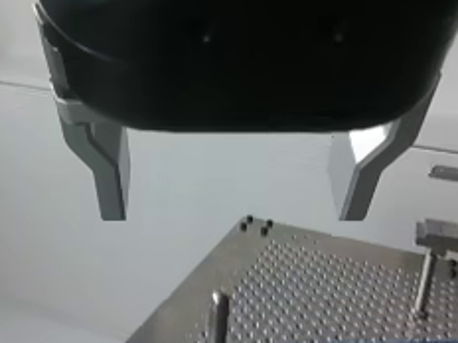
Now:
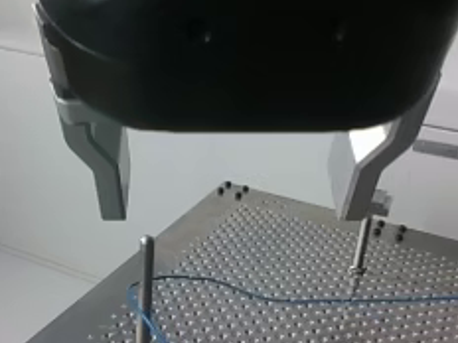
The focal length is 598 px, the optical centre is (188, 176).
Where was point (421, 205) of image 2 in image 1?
hidden
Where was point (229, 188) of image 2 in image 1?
[252, 222]
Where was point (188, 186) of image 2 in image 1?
[185, 220]
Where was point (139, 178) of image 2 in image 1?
[131, 214]
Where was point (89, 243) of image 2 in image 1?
[77, 285]
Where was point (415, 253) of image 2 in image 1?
out of view
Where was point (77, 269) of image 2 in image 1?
[64, 314]
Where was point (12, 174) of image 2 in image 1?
out of view
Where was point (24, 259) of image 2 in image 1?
[4, 305]
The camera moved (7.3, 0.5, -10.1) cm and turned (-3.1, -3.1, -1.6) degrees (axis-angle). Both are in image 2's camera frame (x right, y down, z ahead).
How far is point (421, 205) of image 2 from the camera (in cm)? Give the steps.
Same point in image 1: hidden, so can't triangulate
Estimated depth: about 131.2 cm
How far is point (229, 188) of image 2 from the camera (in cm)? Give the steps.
Same point in image 1: (252, 222)
Lens distortion: small
Corrected for the turn = (252, 222) rotated by (3.1, 3.1, 1.6) degrees = (284, 192)
Disparity in x = 284 - 229 = 55 px
Pixels from centre = 284 - 188 = 96 px
Depth = (focal length * move right - pixels from centre * move ahead) / disparity = (598 * 7.3 - 96 * (-10.1)) / 55 = (4365.4 - (-969.6)) / 55 = 5335 / 55 = 97.0 cm
